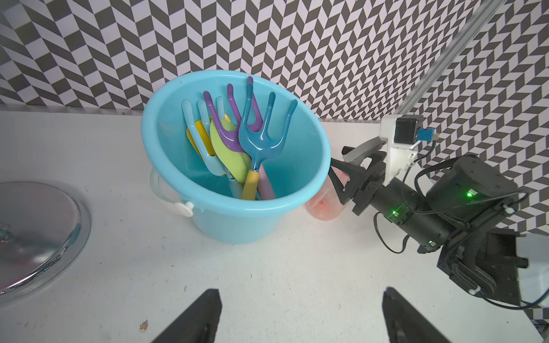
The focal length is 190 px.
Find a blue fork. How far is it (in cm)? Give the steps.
Position in the image: (258, 144)
Edges: (238, 138), (281, 151)
Span in the image = √((281 − 238)² + (151 − 138)²) = 45 px
Physical span ≈ 6.9 cm
Distance from the camera = focal length × physical span ÷ span in the image = 190 × 6.9 ÷ 45 = 29.1 cm
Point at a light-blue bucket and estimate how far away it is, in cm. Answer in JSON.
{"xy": [206, 192], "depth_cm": 16.8}
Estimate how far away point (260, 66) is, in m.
0.460
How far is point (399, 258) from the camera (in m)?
0.433
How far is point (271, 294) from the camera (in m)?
0.313
